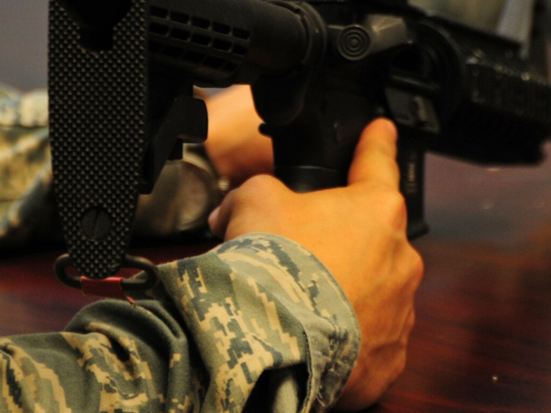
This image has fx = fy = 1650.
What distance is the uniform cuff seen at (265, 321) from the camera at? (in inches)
26.2
